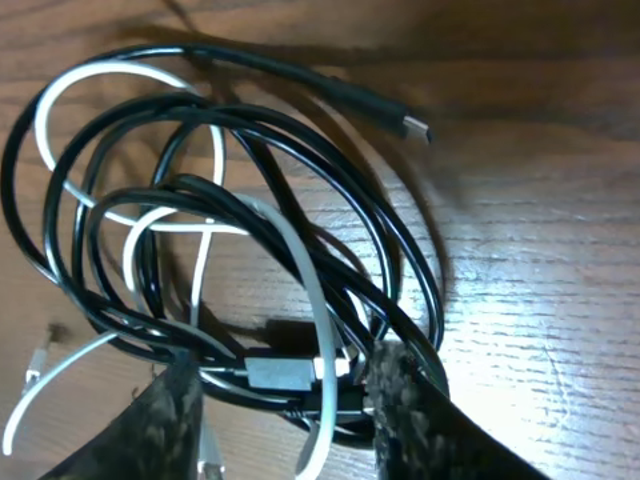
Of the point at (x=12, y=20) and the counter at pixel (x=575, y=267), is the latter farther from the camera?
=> Nope
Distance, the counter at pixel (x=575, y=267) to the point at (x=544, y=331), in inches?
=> Roughly 0.8 in.
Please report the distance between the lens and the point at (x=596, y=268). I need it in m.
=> That's 0.123 m.
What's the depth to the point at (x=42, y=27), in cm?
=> About 15.7 cm from the camera.
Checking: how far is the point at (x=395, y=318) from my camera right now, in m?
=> The point at (x=395, y=318) sits about 0.123 m away.
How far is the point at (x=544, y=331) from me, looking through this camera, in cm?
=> It's 13.3 cm away.
